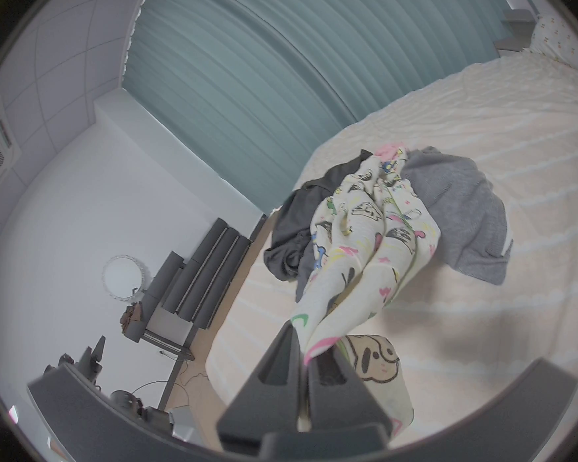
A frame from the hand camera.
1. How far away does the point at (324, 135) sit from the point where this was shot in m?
1.34 meters
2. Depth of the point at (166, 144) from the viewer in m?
1.70 meters
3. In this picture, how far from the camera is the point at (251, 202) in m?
2.37 meters
